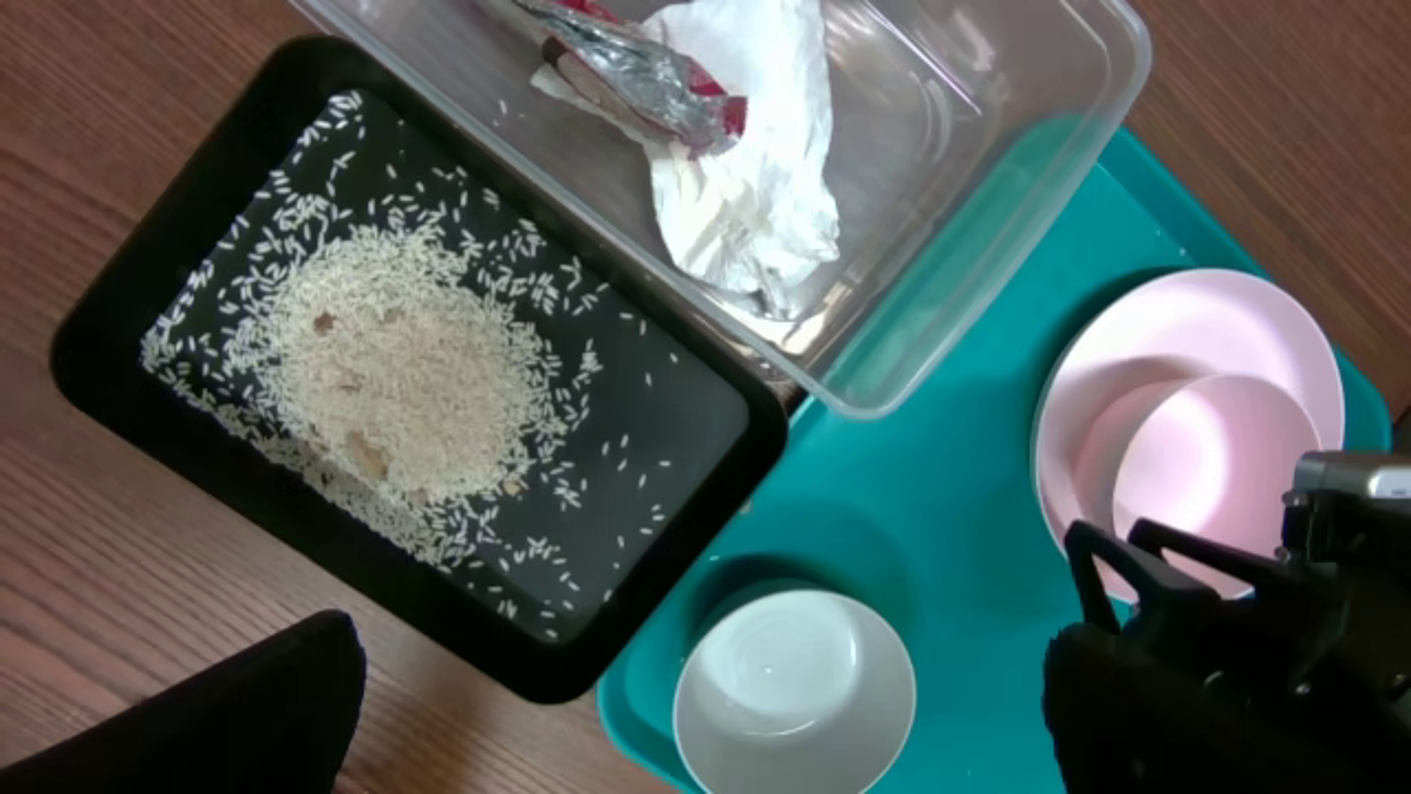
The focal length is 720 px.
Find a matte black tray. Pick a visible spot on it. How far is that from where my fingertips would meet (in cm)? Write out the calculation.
Where the fingertips would meet: at (701, 653), depth ≈ 9.5 cm
Matte black tray: at (673, 409), depth ≈ 36.3 cm
Forward = object depth − fingertip depth = 36.3 − 9.5 = 26.8 cm
Right of the fingertips ≈ -1.7 cm
Down from the fingertips ≈ -2.9 cm
Straight-line distance = √(forward² + right² + down²) = √(26.8² + (-1.7)² + (-2.9)²) = 27.0 cm
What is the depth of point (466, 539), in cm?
35.8
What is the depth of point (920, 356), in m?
0.271
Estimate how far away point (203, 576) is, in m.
0.347
